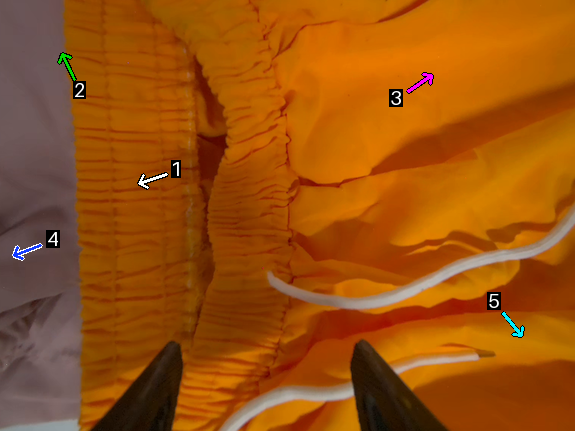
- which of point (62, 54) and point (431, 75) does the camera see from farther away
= point (431, 75)
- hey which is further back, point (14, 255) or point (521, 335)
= point (521, 335)
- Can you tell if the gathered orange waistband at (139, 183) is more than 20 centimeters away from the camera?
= nope
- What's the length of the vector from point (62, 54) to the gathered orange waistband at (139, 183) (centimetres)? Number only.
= 5.7
